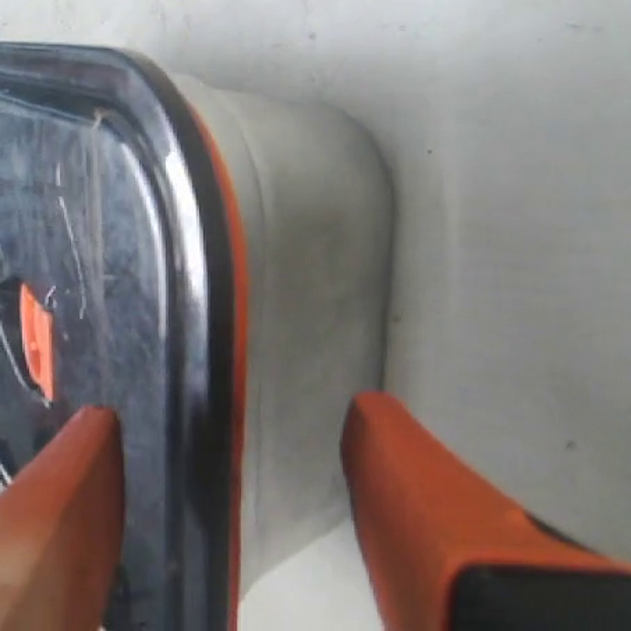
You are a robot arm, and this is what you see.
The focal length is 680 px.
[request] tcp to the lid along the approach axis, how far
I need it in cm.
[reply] Estimated 5.3 cm.
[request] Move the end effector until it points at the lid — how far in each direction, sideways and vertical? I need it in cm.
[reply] Just 3.5 cm left and 2.0 cm up.
